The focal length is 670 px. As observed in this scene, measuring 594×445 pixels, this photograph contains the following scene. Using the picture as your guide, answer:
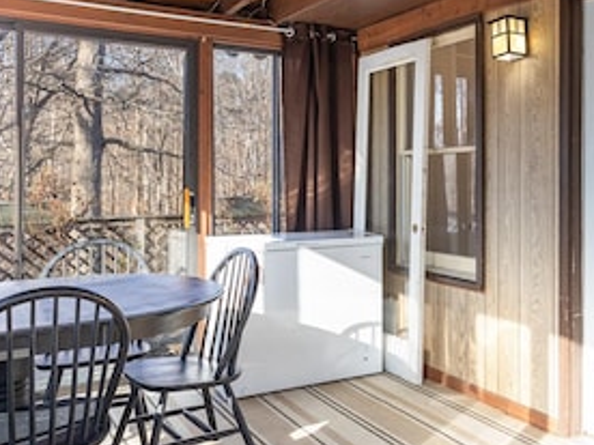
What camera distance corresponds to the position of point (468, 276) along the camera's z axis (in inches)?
150

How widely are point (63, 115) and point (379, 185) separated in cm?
227

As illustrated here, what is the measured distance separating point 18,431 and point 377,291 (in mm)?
2318

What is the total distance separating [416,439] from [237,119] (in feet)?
7.83

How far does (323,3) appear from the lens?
3909 mm

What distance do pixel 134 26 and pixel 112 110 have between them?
0.84m

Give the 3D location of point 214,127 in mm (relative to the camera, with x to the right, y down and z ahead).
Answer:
(-504, -617, 4435)

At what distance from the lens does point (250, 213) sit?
15.4 ft

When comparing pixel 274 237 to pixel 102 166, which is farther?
pixel 102 166

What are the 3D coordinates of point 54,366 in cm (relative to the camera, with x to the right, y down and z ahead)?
(-69, 41, 217)

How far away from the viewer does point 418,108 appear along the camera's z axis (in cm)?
388

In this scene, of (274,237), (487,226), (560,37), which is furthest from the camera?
(274,237)

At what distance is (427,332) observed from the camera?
13.6ft

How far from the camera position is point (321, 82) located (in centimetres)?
456

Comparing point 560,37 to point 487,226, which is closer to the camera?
point 560,37

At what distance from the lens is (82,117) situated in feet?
16.6

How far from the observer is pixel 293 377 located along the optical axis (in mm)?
4059

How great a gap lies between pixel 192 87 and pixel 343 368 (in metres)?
2.01

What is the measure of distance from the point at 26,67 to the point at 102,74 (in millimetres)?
529

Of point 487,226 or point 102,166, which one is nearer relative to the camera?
point 487,226

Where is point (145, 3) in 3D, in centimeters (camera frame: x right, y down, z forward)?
(-91, -136, 429)

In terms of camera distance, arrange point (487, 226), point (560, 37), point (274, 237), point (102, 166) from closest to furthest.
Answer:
1. point (560, 37)
2. point (487, 226)
3. point (274, 237)
4. point (102, 166)

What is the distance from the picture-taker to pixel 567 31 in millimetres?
2987
